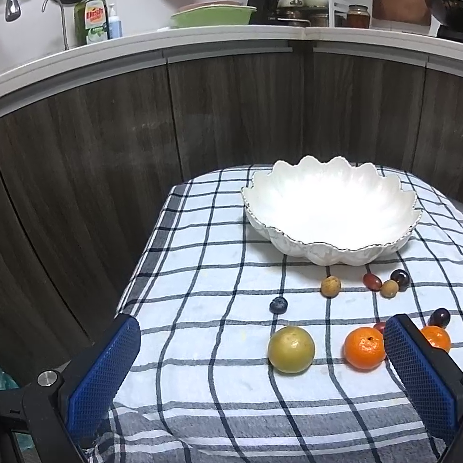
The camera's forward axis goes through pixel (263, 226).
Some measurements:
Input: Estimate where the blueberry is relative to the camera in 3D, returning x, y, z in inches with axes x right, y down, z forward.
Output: 0.8, 3.5, 13.6
